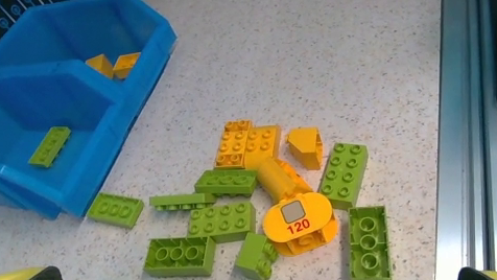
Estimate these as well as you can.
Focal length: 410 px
[request] To get rid of the green brick @ (171, 256) with a single half-width crop, which side should I cut away, right or left?
a) right
b) left
[reply] b) left
[request] In the picture, is moving to the blue rectangular plastic bin @ (34, 85) from the centre a move away from or towards the right edge?
a) towards
b) away from
[reply] b) away from
